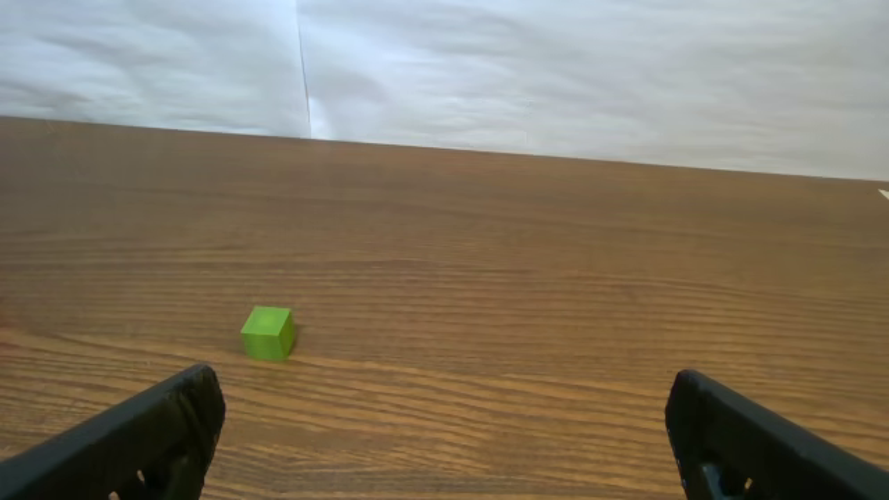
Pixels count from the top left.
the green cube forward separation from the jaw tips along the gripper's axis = 0.172 m
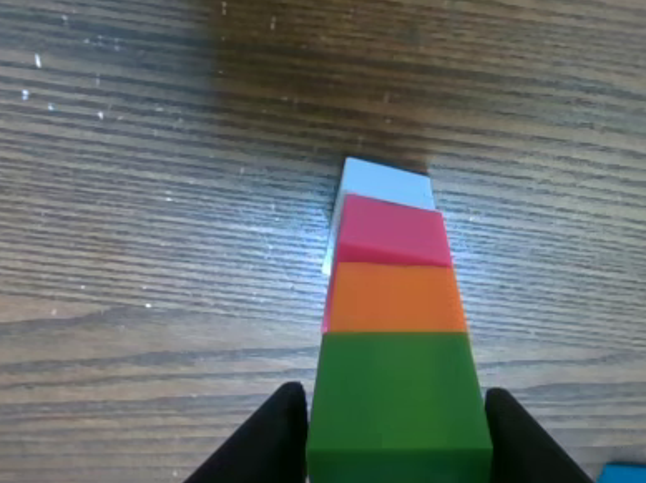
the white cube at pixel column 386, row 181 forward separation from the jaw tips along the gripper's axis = 0.071 m
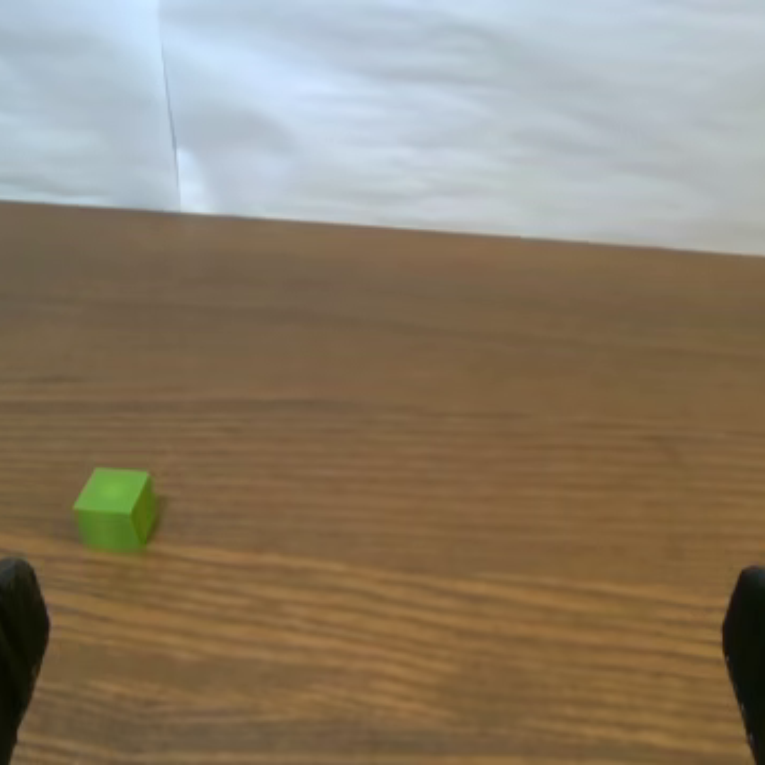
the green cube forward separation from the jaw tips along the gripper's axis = 0.172 m
